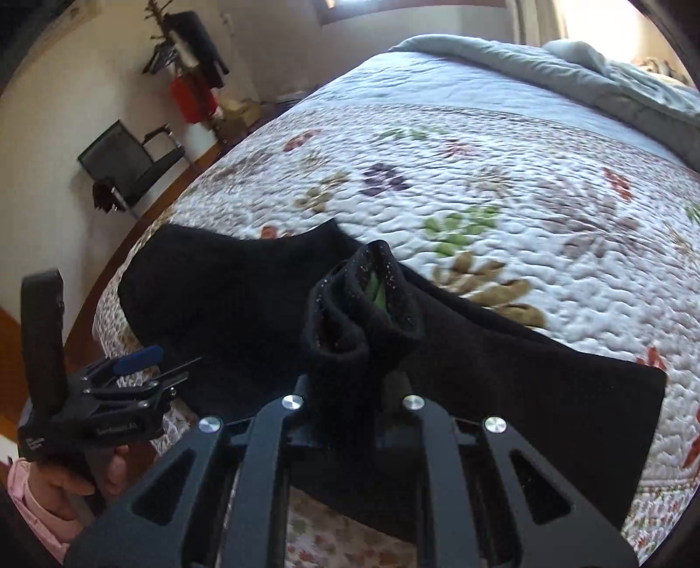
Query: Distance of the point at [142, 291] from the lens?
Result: 274 mm.
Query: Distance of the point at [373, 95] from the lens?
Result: 658 mm.
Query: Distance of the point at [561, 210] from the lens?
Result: 233 mm.
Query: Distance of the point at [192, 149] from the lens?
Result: 1702 mm.
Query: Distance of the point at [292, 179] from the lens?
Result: 398 mm.
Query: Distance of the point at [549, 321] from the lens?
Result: 179 mm.
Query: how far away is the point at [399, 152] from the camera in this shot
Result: 381 mm.
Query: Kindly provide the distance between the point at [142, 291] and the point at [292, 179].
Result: 282 mm.
